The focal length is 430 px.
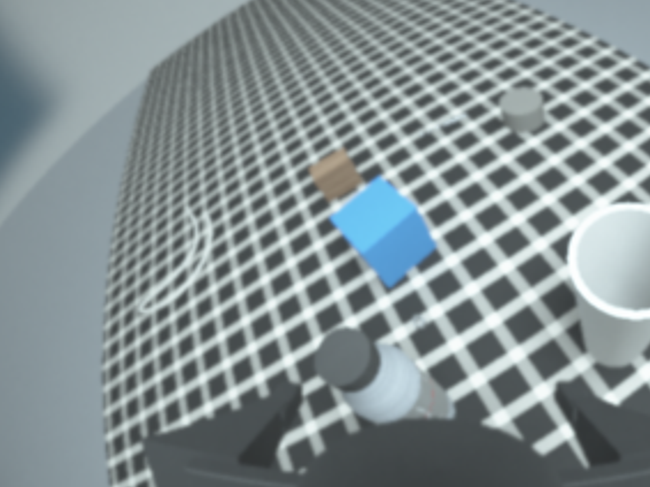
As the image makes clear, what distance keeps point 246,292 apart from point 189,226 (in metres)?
0.186

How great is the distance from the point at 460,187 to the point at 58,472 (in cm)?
209.5

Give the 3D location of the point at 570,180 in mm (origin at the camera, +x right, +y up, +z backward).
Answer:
(215, 57, -330)

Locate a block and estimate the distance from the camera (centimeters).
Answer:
(336, 175), 44.2 centimeters

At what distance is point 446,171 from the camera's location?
1.339 ft

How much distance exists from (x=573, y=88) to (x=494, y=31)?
186 mm

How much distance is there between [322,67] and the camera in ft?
2.194

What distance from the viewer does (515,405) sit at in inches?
10.14

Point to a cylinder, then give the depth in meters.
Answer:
[522, 109], 0.373 meters

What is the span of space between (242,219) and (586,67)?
45.3 cm

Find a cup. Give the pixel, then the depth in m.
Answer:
[630, 279], 0.219 m

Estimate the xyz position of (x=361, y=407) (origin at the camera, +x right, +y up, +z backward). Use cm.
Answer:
(1.6, -8.5, -21.0)

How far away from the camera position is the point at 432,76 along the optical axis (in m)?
0.513

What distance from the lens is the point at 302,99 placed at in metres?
0.633

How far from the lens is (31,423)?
1833 millimetres

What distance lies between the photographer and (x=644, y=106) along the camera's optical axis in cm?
32.9

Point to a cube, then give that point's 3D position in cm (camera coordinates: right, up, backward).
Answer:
(384, 230), at (4.6, 1.0, -32.8)

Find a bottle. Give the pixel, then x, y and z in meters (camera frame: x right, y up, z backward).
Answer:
[377, 377], at (0.024, -0.065, -0.200)

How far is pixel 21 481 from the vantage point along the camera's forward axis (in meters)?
1.647
